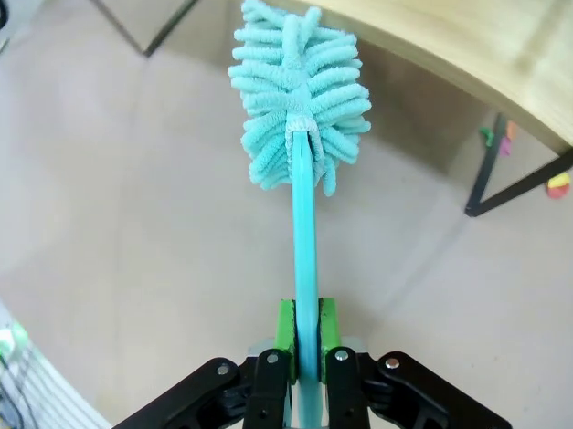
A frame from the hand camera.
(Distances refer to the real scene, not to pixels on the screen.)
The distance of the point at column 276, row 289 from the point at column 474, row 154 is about 23.1 centimeters.
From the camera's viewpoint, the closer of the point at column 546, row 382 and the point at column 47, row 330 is the point at column 546, row 382.
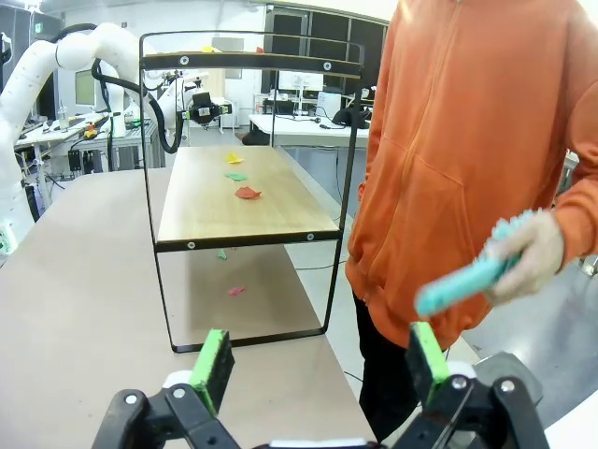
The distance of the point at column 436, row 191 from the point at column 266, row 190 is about 24.5 centimeters.
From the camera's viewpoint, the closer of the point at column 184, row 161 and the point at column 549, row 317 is the point at column 184, row 161.
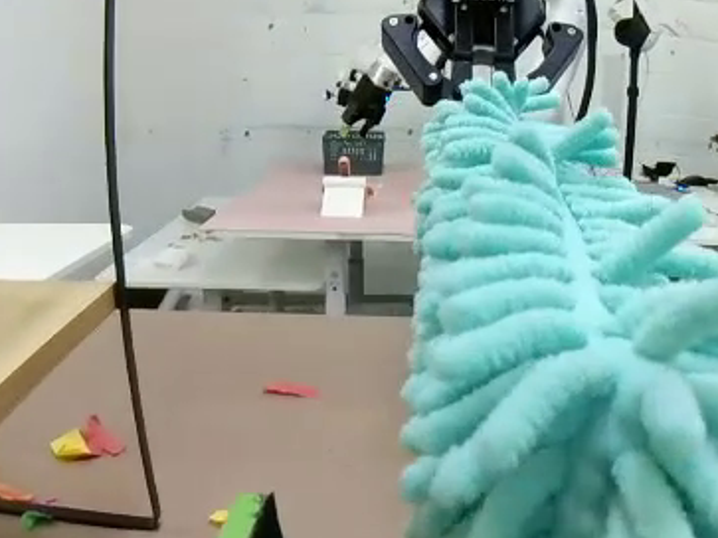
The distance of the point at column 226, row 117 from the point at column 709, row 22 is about 240.2 centimeters.
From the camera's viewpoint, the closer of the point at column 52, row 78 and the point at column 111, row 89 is the point at column 111, row 89.
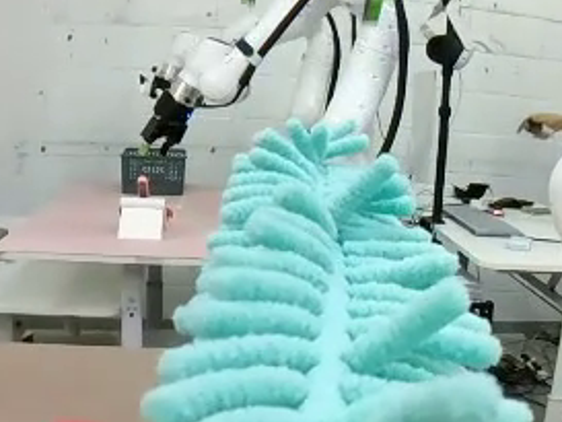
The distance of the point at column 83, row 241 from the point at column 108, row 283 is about 27.4 centimeters.
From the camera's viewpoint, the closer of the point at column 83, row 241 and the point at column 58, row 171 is the point at column 83, row 241.
